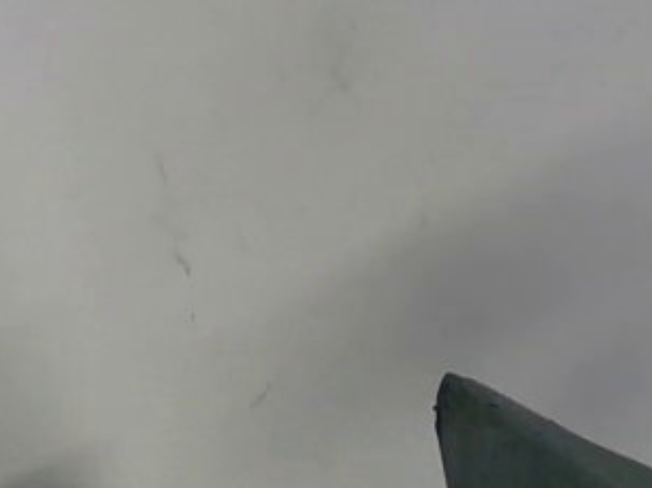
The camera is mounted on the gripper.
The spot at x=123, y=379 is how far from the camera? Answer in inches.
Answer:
14.5 inches
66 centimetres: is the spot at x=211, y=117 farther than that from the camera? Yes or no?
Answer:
no
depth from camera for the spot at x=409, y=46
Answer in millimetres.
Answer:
334 millimetres
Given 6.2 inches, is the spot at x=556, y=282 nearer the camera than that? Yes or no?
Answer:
no
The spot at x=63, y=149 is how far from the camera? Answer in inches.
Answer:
15.4 inches
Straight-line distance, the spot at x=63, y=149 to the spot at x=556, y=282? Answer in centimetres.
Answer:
22.9 centimetres
